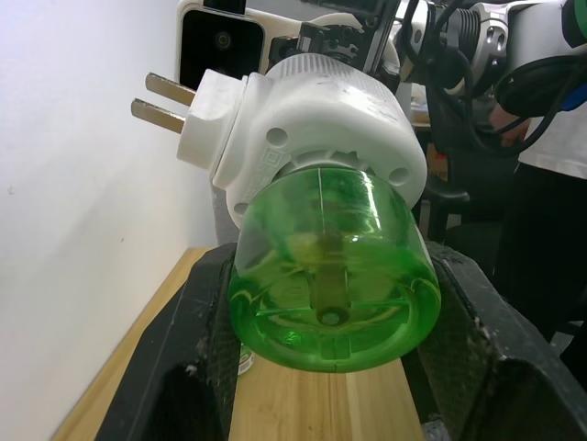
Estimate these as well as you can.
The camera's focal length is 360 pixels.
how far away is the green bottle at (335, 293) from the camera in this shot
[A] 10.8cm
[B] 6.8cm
B
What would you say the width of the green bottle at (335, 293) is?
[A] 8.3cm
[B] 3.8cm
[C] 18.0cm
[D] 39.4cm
B
